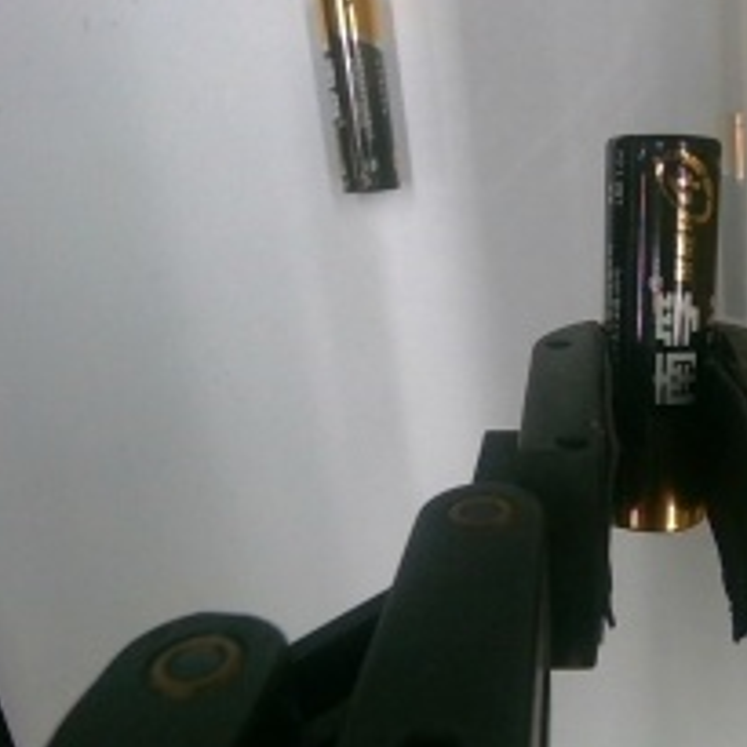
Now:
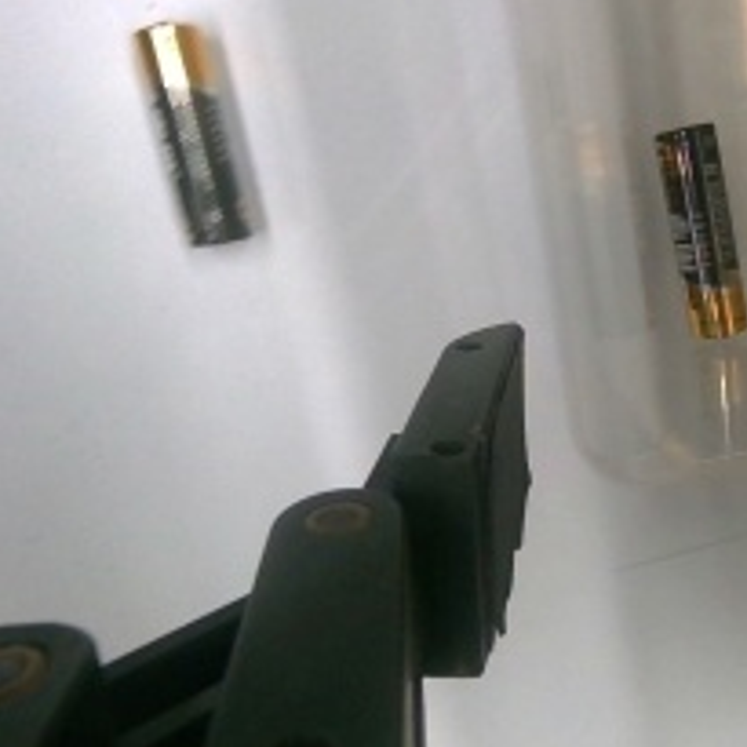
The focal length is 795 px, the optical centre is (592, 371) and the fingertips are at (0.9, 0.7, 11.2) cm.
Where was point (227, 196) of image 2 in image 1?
[385, 147]
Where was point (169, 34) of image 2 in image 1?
out of view
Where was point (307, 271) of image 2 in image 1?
[447, 226]
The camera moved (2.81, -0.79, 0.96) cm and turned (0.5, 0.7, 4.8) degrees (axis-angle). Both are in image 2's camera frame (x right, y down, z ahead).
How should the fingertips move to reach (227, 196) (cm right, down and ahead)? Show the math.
In image 1: (385, 147)
Lens distortion: small
Corrected for the turn = (385, 147) rotated by (-0.5, -0.7, -4.8) degrees = (357, 172)
Disparity in x = 357 − 227 = 130 px
Pixels from centre = 357 − 592 = -235 px
Depth = (focal length × move right − pixels from centre × move ahead) / disparity = (795 × 2.81 − (-235) × 0.96) / 130 = (2233.95 − (-225.6)) / 130 = 2459.55 / 130 = 18.9 cm
Right of the camera = (x − centre x) × depth / focal length = (227 − 592) × 18.9 / 795 = -8.7 cm
Down from the camera = (y − centre y) × depth / focal length = (196 − 371) × 18.9 / 795 = -4.2 cm
From the fingertips = (right, down, depth) − fingertips = (-8.7, -4.2, 18.9) − (0.9, 0.7, 11.2) = (-9.6, -4.9, 7.7) cm
Between the fingers? no
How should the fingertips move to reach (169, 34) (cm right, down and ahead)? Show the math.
In image 1: out of view, so can't triangulate
Depth by eye ≈ 17.5 cm
Right of the camera = (x − centre x) × depth / focal length = (169 − 592) × 17.5 / 795 = -9.3 cm
Down from the camera = (y − centre y) × depth / focal length = (34 − 371) × 17.5 / 795 = -7.4 cm
From the fingertips = (right, down, depth) − fingertips = (-9.3, -7.4, 17.5) − (0.9, 0.7, 11.2) = (-10.2, -8.1, 6.3) cm
Between the fingers? no
